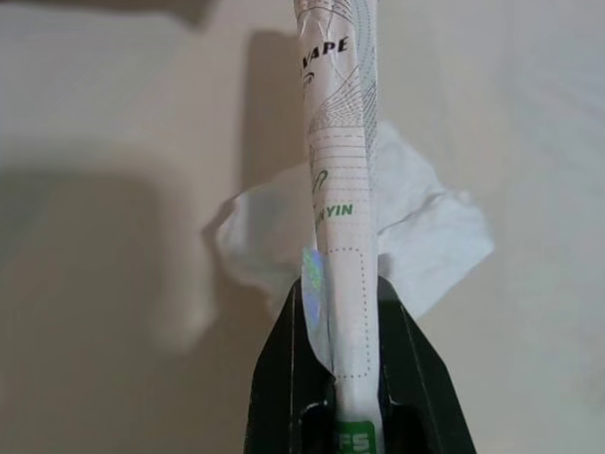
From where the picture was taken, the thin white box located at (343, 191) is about 7.6cm away.
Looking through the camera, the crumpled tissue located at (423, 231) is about 11.8cm away.
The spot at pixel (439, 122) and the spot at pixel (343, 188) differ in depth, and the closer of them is the spot at pixel (343, 188).
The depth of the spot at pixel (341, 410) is 6.5cm.
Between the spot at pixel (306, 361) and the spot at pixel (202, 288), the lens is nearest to the spot at pixel (306, 361).
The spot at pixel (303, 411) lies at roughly 6.0cm from the camera.
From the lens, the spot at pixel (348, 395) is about 6.5cm away.
